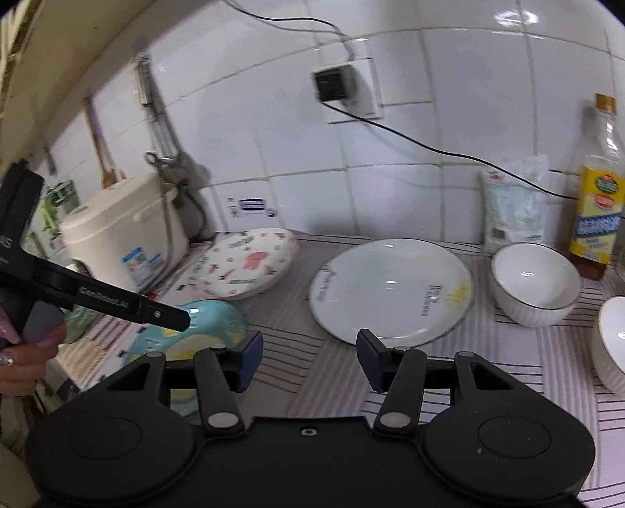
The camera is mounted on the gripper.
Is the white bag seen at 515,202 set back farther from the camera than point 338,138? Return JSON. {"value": false}
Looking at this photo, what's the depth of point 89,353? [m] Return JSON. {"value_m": 0.420}
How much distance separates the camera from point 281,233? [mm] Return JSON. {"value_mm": 533}
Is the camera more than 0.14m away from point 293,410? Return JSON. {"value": true}
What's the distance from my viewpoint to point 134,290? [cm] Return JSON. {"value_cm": 49.1}
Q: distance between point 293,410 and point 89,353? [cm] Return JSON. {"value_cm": 42.2}
